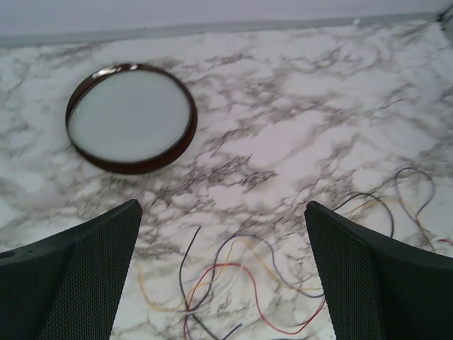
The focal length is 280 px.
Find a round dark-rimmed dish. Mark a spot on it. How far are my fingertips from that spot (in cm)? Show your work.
Where the fingertips would meet: at (214, 204), depth ≈ 15.0 cm
Round dark-rimmed dish: at (146, 166), depth ≈ 42.0 cm
Ahead = object depth - fingertip depth = 42.0 - 15.0 = 27.0 cm
Right of the fingertips ≈ -11.4 cm
Down from the fingertips ≈ -2.5 cm
Total distance = √(ahead² + right² + down²) = √(27.0² + (-11.4)² + (-2.5)²) = 29.4 cm
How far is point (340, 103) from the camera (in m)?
0.56
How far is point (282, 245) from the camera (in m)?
0.44
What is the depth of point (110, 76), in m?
0.46
